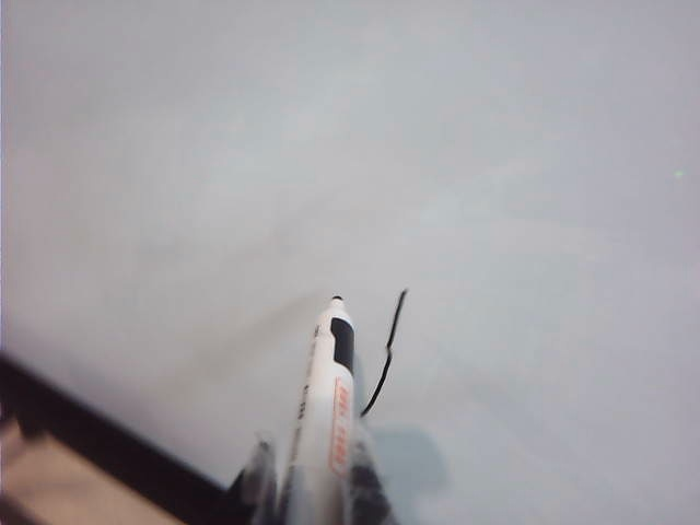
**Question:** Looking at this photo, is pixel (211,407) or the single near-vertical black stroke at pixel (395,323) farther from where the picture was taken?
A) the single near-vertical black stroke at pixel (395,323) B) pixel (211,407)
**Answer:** B) pixel (211,407)

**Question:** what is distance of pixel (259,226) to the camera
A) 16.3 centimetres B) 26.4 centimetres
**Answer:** B) 26.4 centimetres

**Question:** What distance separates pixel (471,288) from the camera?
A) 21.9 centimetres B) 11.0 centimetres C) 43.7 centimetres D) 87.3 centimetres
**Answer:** A) 21.9 centimetres

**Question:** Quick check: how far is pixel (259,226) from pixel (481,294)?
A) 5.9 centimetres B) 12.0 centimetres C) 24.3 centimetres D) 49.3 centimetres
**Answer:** B) 12.0 centimetres

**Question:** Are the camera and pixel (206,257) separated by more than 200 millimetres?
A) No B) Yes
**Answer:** B) Yes

